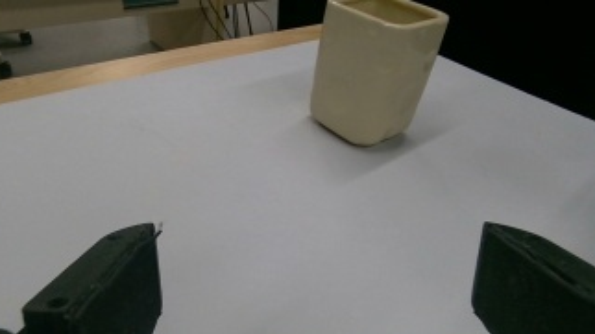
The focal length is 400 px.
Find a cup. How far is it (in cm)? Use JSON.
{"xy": [383, 34], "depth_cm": 29.3}
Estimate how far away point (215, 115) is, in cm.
37.9
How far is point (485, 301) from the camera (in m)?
0.093
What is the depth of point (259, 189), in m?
0.307
